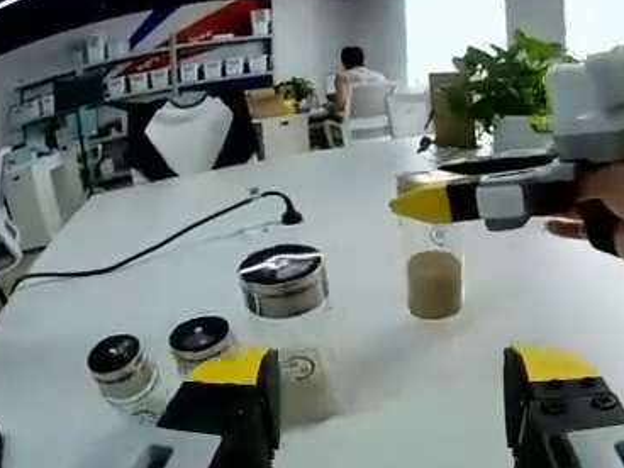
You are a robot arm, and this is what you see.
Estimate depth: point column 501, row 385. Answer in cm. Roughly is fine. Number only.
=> 24
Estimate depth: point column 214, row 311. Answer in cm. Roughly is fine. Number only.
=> 40
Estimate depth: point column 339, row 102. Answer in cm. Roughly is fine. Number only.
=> 270
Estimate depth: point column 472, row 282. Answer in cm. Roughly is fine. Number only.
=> 38
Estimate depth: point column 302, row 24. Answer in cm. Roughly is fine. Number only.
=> 469
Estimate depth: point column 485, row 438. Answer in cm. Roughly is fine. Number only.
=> 20
